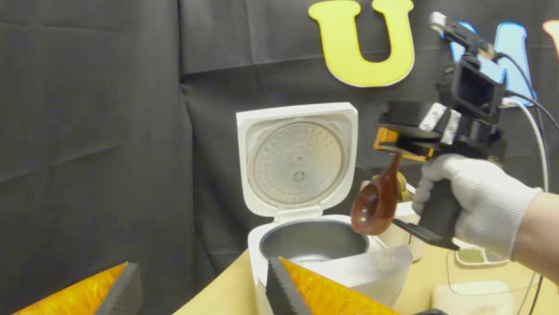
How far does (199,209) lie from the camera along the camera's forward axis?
44.68 inches

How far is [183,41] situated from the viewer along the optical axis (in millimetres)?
1041

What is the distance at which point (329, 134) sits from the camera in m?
0.63

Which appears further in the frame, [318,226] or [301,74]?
[301,74]

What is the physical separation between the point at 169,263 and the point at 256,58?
2.974 feet

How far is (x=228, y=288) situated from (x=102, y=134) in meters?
0.60

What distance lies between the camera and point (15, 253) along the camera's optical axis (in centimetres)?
49.4

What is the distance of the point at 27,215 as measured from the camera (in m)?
0.54

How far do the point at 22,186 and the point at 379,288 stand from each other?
798mm

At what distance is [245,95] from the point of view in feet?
3.37

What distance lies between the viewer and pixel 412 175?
94.9 cm

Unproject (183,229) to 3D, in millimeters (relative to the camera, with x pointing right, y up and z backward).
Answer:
(-350, -316, -1066)

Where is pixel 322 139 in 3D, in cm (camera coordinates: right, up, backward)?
(9.3, 4.2, -63.1)

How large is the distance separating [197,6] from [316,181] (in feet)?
2.95

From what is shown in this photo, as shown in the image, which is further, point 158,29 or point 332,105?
point 158,29

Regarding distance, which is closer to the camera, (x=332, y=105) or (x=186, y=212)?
(x=332, y=105)

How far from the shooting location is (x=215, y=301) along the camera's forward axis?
576 mm
